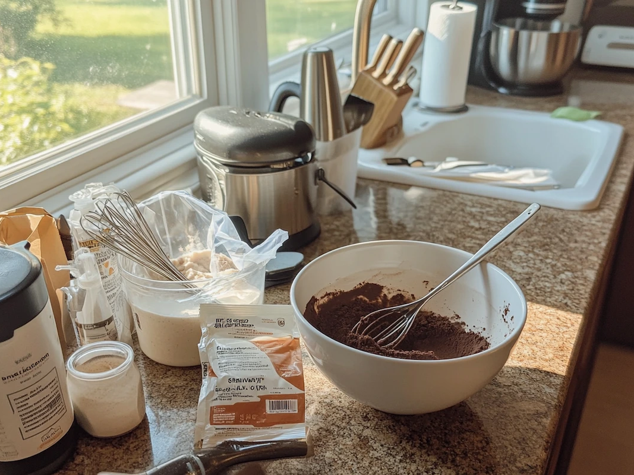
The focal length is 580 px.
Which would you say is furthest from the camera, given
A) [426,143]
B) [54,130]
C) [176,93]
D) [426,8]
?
[426,8]

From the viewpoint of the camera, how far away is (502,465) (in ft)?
1.82

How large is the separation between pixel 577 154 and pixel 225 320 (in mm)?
1216

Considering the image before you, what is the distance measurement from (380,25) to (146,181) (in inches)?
52.7

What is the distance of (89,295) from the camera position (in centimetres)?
65

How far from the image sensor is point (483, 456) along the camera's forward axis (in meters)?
0.56

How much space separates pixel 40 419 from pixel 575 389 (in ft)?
2.75

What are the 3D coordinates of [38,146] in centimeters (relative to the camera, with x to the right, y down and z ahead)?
(-43, -14, 89)

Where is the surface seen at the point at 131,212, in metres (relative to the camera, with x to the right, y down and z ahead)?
(-0.22, -0.03, 0.68)

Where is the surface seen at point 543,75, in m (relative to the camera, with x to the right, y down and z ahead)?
(0.67, -0.48, 1.73)

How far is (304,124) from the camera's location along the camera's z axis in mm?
887

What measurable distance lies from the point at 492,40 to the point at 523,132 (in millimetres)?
340

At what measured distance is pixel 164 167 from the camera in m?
1.02

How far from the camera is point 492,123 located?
5.29 feet

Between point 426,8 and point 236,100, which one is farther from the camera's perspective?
point 426,8

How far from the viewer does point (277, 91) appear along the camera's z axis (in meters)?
1.07

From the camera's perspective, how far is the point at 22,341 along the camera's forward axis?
0.46 meters

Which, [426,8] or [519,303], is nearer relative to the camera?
[519,303]

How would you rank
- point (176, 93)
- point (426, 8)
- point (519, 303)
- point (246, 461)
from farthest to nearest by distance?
1. point (426, 8)
2. point (176, 93)
3. point (519, 303)
4. point (246, 461)

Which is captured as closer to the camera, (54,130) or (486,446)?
(486,446)

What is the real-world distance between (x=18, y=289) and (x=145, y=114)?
2.34 ft

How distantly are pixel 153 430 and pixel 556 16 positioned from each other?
1.75 metres

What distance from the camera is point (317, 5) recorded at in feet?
5.47
